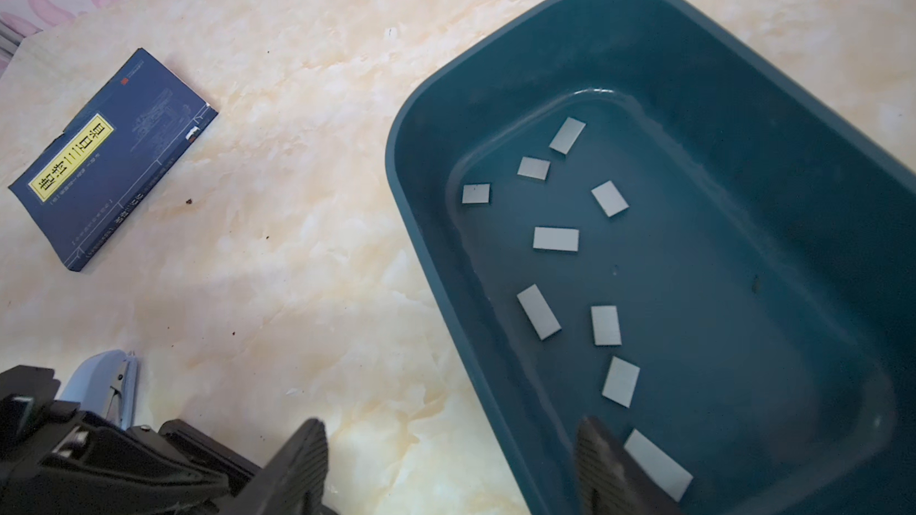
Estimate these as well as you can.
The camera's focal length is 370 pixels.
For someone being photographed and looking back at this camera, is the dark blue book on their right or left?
right
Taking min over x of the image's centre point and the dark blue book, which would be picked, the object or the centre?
the object
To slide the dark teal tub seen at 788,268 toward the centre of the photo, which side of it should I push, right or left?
right
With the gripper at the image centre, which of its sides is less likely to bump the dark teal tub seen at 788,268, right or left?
left
